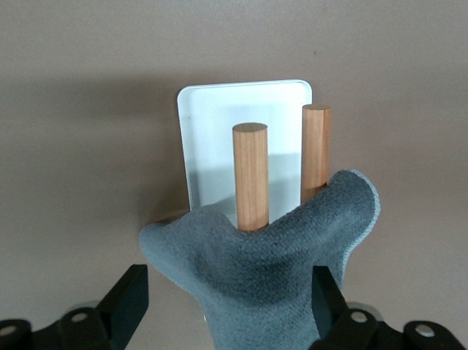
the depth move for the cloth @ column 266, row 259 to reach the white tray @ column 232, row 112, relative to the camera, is farther
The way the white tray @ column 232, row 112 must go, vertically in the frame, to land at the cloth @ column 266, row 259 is down.
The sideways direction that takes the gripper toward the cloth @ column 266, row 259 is right.
